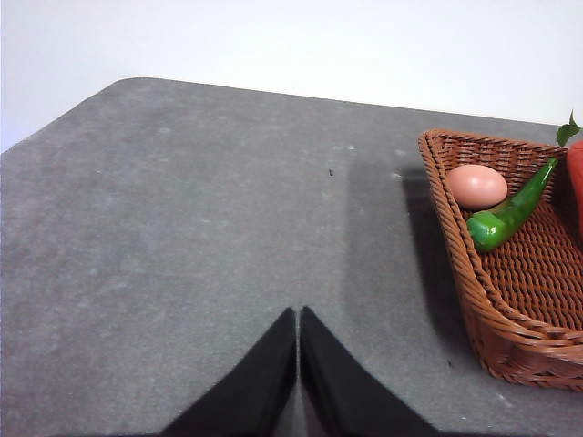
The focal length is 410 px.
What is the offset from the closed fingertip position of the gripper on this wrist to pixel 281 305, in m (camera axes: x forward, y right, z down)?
(0.169, -0.013, 0.032)

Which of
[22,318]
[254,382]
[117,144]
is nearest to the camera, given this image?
[254,382]

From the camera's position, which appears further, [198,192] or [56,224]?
[198,192]

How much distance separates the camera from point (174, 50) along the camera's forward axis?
2.212ft

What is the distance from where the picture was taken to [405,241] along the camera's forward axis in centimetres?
37.5

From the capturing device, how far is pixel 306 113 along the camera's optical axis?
2.102ft

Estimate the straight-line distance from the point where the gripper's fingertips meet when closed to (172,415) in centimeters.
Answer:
13.7

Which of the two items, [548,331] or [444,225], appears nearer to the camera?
[548,331]

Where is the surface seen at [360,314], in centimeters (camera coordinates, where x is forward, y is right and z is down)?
(29.3, 4.4, 6.8)

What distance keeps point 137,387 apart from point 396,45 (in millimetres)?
613

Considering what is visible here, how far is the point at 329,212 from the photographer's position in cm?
40.4

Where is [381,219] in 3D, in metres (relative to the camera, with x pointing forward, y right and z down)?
(0.402, 0.081, 0.001)

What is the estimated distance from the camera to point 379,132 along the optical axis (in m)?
0.603

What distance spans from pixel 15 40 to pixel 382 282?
0.719 metres

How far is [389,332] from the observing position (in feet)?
0.924

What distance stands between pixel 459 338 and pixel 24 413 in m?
0.261

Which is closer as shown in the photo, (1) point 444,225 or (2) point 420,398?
(2) point 420,398

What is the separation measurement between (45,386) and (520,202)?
0.385 meters

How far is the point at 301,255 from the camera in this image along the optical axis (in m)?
0.343

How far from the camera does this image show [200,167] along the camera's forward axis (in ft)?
1.495

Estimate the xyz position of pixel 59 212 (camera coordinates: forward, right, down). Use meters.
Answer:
(0.358, -0.205, -0.006)

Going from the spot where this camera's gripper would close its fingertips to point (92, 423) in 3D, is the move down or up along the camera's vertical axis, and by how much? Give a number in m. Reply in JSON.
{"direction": "down", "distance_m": 0.074}

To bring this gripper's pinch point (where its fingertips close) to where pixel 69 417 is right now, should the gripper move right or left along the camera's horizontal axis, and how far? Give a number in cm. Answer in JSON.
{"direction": "left", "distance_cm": 11.7}

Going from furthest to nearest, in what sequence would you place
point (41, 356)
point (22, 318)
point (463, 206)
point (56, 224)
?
1. point (463, 206)
2. point (56, 224)
3. point (22, 318)
4. point (41, 356)

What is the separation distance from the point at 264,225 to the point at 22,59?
1.965 ft

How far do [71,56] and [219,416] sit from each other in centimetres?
77.5

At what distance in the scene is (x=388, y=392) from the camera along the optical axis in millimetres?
77
